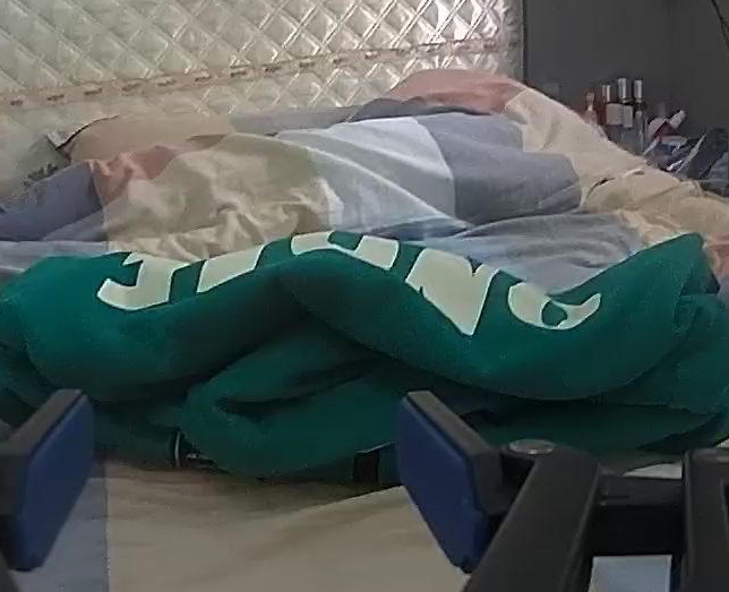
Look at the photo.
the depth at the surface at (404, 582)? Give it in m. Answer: ~0.421 meters
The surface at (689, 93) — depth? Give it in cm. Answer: ~157.0 centimeters
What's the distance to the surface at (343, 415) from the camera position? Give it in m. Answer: ~0.487 meters
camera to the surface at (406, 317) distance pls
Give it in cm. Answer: ~48.3 centimeters
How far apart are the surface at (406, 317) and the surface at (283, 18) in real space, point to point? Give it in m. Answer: ~0.887 meters
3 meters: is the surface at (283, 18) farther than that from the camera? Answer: no
